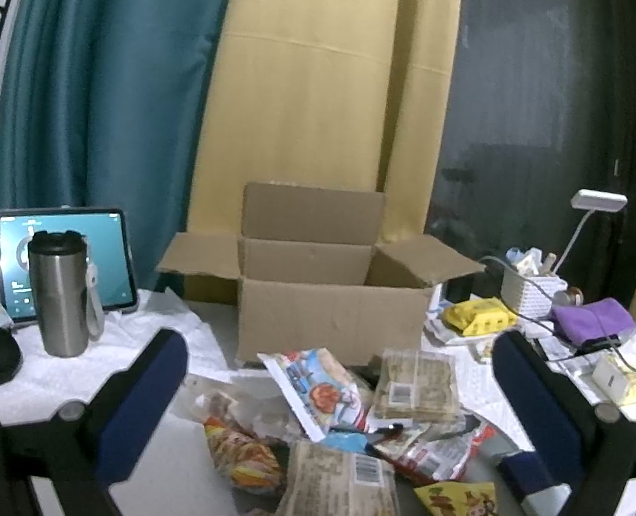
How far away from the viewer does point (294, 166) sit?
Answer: Approximately 64.2 centimeters.
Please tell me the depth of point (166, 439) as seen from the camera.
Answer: Approximately 32.6 centimeters.
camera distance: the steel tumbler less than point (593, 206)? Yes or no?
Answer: Yes.
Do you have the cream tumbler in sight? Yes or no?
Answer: No.
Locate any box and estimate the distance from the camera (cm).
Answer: (333, 305), 48.0 centimeters
